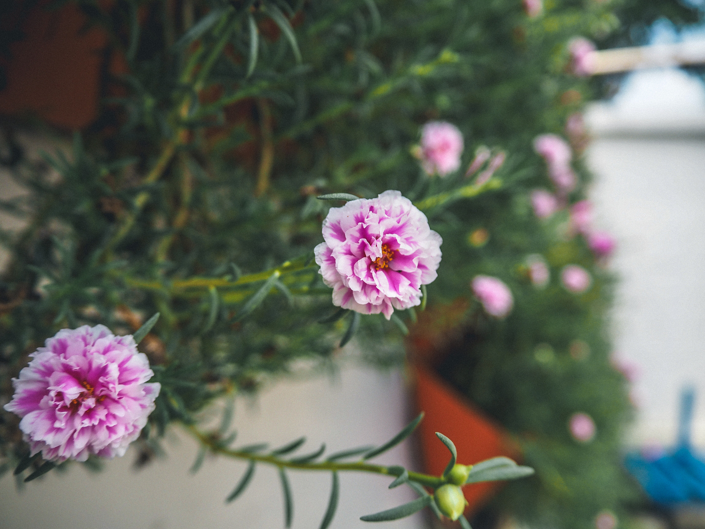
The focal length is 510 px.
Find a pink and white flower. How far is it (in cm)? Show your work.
Position in the image: (84, 394)
Edges: (22, 431), (146, 359)
Size in pixels = √((146 − 22)² + (431 − 359)²) = 143 px
Real size ≈ 3.7 cm
Distance = focal length × real size ÷ size in pixels = 510 × 3.7 ÷ 143 = 13.2 cm
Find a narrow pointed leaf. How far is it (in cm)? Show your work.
Position in the image: (398, 510)
Edges: (363, 521), (430, 501)
Size in pixels = √((430 − 363)² + (521 − 501)²) = 70 px
Real size ≈ 2.0 cm
Distance = focal length × real size ÷ size in pixels = 510 × 2.0 ÷ 70 = 14.6 cm
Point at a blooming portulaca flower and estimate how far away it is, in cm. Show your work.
Position in the image: (378, 254)
Edges: (328, 285), (427, 221)
Size in pixels = √((427 − 328)² + (285 − 221)²) = 118 px
Real size ≈ 3.2 cm
Distance = focal length × real size ÷ size in pixels = 510 × 3.2 ÷ 118 = 13.8 cm
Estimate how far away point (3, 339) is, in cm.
20.0
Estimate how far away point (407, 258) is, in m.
0.143
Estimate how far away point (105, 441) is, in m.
0.132
